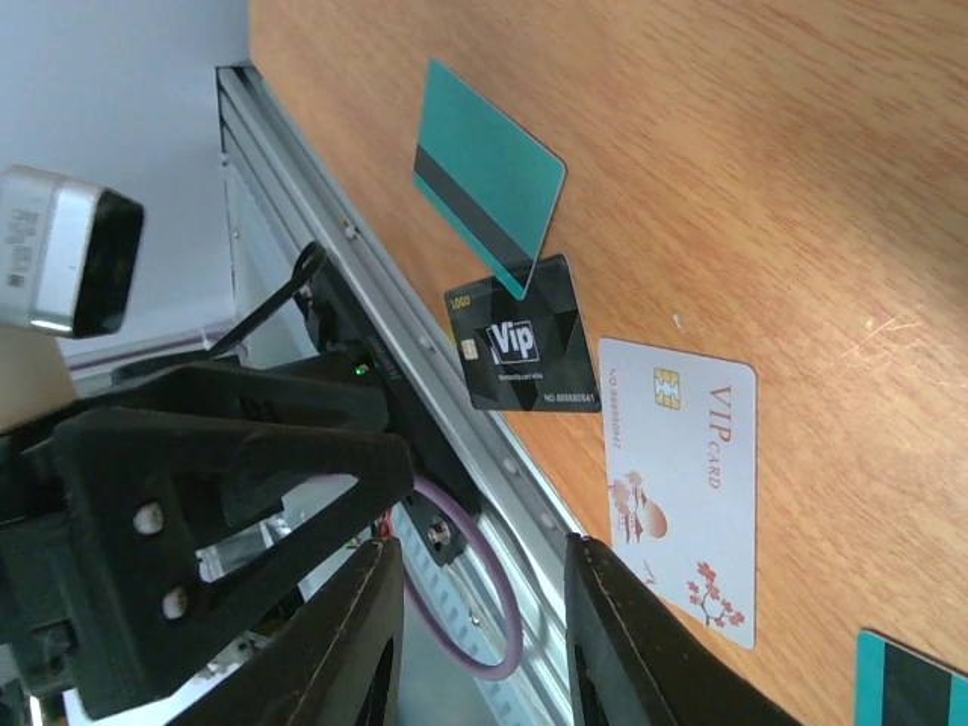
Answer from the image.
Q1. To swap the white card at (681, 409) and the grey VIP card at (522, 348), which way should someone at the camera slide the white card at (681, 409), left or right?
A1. left

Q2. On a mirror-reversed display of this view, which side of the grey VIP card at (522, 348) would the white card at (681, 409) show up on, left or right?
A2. left

